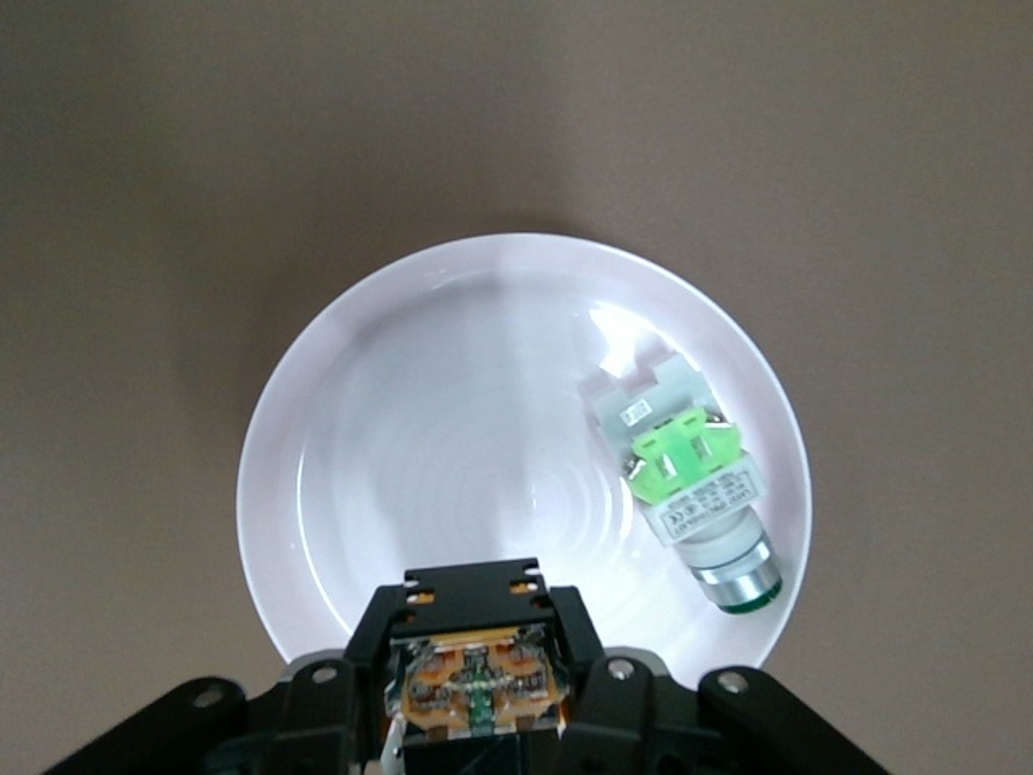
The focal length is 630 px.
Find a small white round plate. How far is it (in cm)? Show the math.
Position in the image: (422, 435)
Edges: (248, 436), (808, 472)
Size in the image = √((808 - 248)² + (472 - 436)²) = 561 px
Actual size ≈ 17.7 cm
Depth = focal length × actual size / size in the image = 630 × 17.7 / 561 = 19.9 cm
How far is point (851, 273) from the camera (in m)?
0.205
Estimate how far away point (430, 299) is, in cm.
20.1
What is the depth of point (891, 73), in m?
0.195
